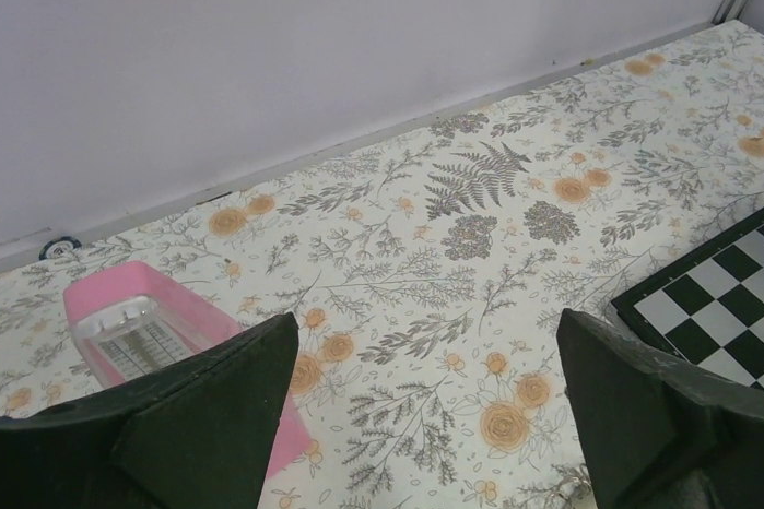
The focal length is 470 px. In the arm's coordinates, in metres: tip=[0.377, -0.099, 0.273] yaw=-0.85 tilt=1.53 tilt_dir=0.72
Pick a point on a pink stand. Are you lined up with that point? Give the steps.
Pink stand: at (129, 280)
Where the gripper would land, going straight down: (428, 496)
Gap right in the picture ≈ -0.148 m
Gap up in the picture ≈ 0.058 m
Picture right, in the arm's axes = (cos(yaw), sin(yaw)) = (cos(-0.85), sin(-0.85)) = (0.660, -0.751)
Picture up, in the arm's axes = (-sin(yaw), cos(yaw)) = (0.751, 0.660)
Move = gap right × picture right + gap up × picture up = -0.148 × (0.660, -0.751) + 0.058 × (0.751, 0.660) = (-0.054, 0.149) m
Target = tip + move = (0.377, -0.099) + (-0.054, 0.149) = (0.323, 0.050) m
Distance to move = √((-0.054)² + 0.149²) = 0.158 m
Lined up (within 0.02 m)? 0.158 ≥ 0.02, so no
